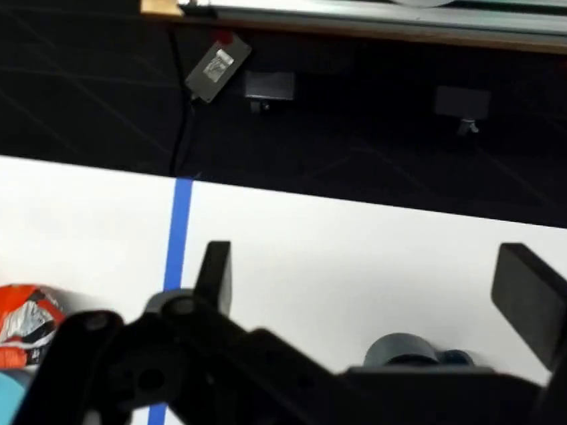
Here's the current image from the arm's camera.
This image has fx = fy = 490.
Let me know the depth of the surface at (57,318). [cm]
approx. 58.4 cm
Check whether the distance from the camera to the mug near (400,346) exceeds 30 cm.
yes
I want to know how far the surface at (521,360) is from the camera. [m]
approx. 0.619 m
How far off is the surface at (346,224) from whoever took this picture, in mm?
approx. 622 mm
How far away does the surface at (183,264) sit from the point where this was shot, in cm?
approx. 64.2 cm
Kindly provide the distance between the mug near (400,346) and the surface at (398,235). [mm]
approx. 134 mm
